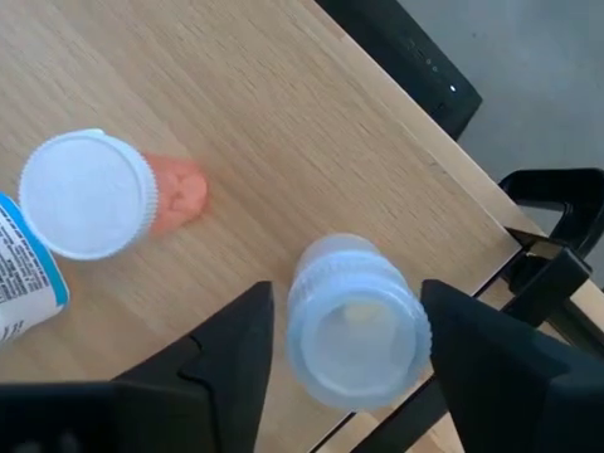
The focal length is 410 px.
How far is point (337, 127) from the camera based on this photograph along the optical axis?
0.462 feet

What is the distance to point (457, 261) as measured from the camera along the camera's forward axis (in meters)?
0.144

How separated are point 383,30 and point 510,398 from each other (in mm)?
639

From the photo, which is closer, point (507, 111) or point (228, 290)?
point (228, 290)

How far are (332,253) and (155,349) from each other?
0.271 feet

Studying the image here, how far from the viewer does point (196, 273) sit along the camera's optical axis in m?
0.148

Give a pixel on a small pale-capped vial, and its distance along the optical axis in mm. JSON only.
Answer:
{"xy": [359, 320], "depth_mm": 90}

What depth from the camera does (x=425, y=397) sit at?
115mm

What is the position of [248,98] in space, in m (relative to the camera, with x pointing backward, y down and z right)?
(-0.141, -0.044, -0.018)

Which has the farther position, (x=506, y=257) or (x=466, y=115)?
(x=466, y=115)

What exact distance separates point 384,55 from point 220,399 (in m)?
0.634

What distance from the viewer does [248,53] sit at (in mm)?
139

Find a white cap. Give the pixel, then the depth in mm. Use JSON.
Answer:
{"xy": [93, 195], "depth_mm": 82}

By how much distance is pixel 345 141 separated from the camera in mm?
141

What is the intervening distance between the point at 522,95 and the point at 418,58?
0.639m

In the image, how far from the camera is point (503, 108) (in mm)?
1084

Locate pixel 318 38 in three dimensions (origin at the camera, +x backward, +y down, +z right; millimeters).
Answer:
(-138, -64, 6)

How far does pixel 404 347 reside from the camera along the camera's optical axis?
0.089m
